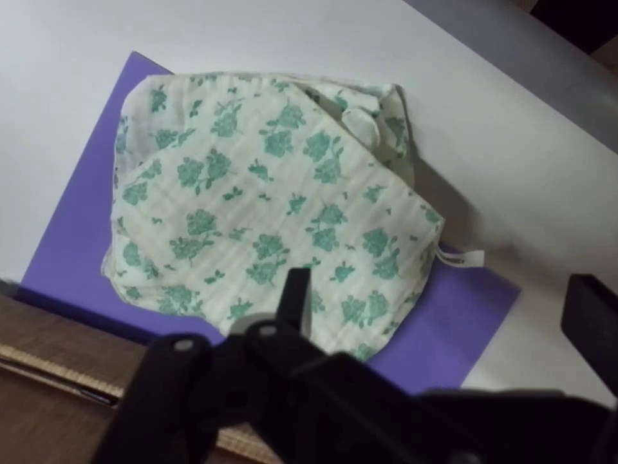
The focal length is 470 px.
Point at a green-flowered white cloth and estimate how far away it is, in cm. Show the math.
Pixel: (247, 193)
Endpoints: (112, 195), (441, 230)
Apparent span = sqrt((441 - 112)^2 + (230 - 195)^2) = 331 px
True span ≈ 16.8 cm
Distance from the camera = focal length * true span / apparent span = 470 * 16.8 / 331 = 23.9 cm
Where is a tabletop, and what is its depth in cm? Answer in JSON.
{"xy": [15, 129], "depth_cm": 28.4}
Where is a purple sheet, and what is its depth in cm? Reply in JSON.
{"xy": [69, 225], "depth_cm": 28.7}
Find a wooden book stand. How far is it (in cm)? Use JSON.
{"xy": [15, 412], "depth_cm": 23.8}
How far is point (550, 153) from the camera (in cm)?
25.2
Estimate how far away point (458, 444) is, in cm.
7.2
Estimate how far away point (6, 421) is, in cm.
23.4
